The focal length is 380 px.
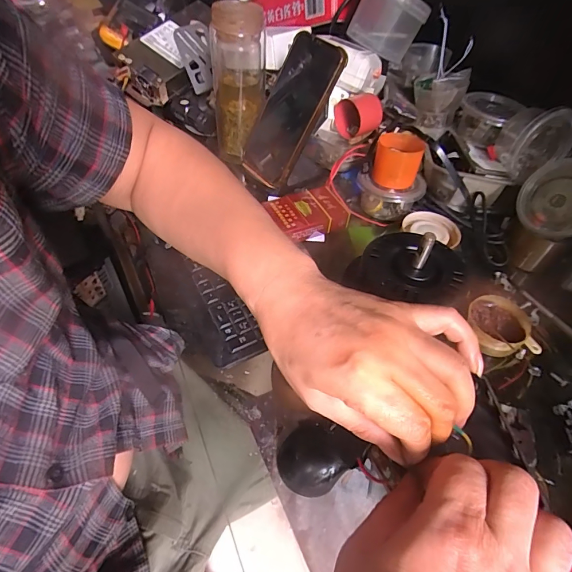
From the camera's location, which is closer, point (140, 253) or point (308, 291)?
point (308, 291)

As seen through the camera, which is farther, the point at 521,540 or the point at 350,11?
the point at 350,11

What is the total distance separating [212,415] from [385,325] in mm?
408

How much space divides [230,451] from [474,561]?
0.432 metres

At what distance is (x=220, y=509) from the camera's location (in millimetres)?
495

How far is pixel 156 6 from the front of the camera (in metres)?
0.806

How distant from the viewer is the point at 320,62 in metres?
1.173

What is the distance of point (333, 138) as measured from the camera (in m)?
0.492

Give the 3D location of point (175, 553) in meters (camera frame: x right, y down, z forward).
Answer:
(-0.132, 0.317, 0.451)

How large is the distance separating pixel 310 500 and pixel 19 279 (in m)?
0.319

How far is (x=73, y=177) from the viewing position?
0.974 ft

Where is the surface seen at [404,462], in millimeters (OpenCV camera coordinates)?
(75, 111, 240)

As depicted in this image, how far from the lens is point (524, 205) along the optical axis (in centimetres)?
40.9

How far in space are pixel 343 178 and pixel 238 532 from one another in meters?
0.870

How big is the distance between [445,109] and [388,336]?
388 mm

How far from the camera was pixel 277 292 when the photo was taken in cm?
26.6

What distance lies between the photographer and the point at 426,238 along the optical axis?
0.947 feet

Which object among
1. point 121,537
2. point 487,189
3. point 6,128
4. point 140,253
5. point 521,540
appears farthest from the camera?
point 140,253

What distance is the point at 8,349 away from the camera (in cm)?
25.5

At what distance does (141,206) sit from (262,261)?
0.161 m

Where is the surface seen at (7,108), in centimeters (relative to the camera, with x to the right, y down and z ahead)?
(-17.0, -10.9, 23.2)

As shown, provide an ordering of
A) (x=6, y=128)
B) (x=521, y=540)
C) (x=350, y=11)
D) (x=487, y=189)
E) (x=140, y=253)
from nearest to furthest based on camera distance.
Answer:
(x=521, y=540)
(x=6, y=128)
(x=487, y=189)
(x=350, y=11)
(x=140, y=253)

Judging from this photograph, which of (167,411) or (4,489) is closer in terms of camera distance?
(4,489)
